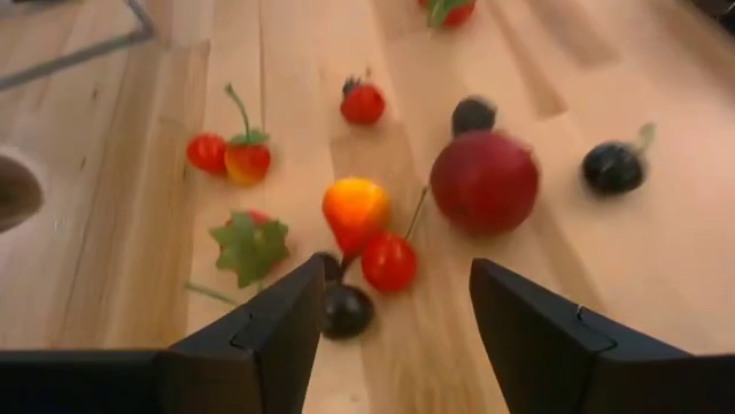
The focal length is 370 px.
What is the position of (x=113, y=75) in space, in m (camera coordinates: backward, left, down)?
(-0.314, 0.219, -0.115)

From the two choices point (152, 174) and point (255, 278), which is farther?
point (152, 174)

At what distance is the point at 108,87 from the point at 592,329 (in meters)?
0.372

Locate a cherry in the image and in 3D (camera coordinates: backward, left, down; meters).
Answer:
(391,263), at (-0.163, -0.009, 0.023)

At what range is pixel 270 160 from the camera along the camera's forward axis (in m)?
0.225

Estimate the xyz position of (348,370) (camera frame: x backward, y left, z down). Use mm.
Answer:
(-162, 9, 70)

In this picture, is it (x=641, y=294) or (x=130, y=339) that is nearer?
(x=641, y=294)

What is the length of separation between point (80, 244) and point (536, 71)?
0.298m

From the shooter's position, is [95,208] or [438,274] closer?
[438,274]

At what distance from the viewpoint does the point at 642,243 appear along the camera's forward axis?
0.534ft

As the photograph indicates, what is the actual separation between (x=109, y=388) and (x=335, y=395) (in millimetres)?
139

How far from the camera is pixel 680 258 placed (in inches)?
6.16

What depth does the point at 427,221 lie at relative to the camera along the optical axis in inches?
7.42

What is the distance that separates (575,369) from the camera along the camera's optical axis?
2.44 inches

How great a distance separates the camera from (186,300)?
0.195m

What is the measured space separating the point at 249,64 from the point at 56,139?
16.2 cm

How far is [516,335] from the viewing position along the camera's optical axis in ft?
0.263

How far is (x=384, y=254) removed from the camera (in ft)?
0.540
